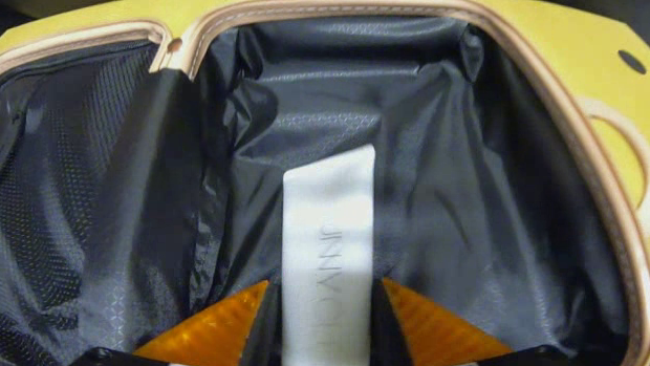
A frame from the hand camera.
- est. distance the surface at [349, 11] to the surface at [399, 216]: 6.0 inches
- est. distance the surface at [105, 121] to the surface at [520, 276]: 10.0 inches
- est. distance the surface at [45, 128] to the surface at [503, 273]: 11.4 inches
